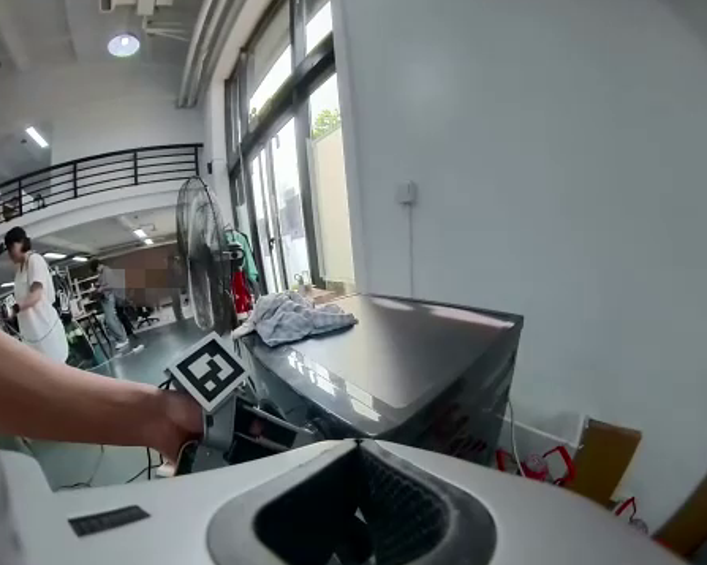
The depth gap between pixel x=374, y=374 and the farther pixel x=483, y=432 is seven centimetres.
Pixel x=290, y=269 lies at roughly two hundred eighty centimetres from the camera.
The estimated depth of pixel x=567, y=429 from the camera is fifty-seven centimetres.
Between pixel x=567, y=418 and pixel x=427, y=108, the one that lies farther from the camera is pixel x=427, y=108.
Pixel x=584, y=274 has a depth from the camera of fifty-four centimetres.
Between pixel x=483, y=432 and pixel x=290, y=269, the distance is two hundred sixty-five centimetres.
